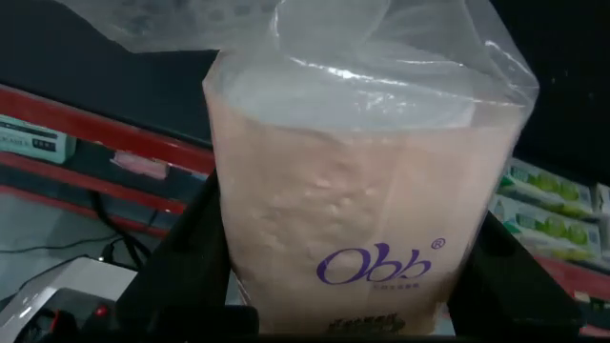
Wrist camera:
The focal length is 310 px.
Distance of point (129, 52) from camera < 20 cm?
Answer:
no
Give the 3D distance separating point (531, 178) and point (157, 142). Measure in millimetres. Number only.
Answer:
450
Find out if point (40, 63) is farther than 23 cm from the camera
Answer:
yes
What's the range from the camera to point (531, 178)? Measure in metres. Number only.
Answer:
0.386
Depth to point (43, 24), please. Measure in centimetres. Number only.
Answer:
35.3
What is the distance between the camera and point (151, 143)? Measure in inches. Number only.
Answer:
13.9
